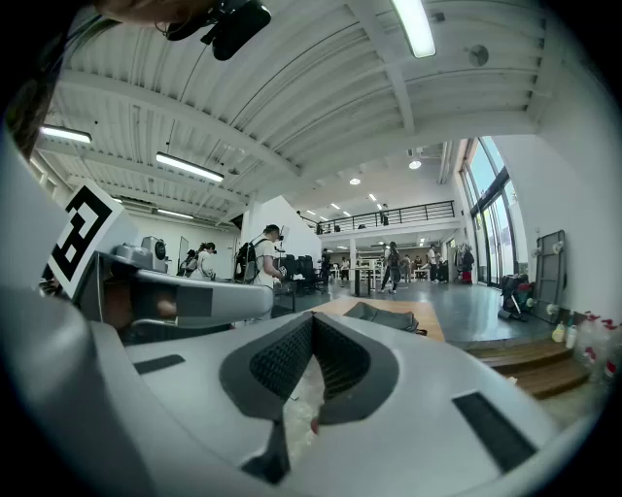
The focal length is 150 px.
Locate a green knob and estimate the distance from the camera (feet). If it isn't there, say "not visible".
not visible
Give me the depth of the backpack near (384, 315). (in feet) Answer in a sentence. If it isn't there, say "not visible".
It's roughly 2.9 feet from the lens.
